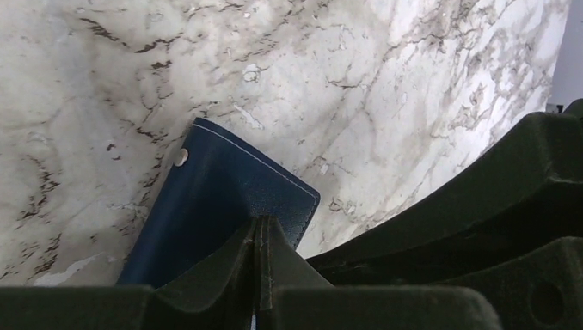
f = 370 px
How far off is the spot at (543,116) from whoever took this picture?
Roughly 8.9 cm.
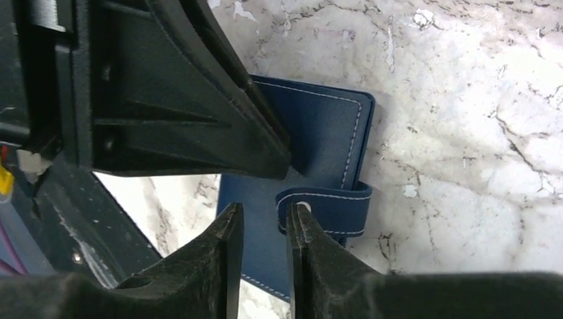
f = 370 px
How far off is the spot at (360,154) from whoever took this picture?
Roughly 16.4 cm.
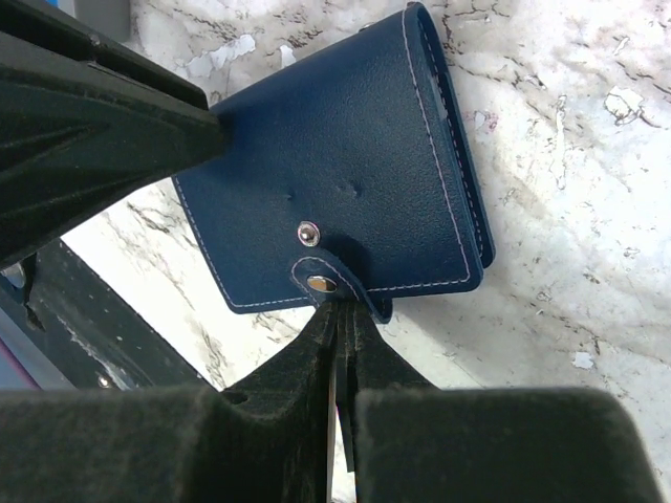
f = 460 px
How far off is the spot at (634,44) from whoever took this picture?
Roughly 9.9 cm.
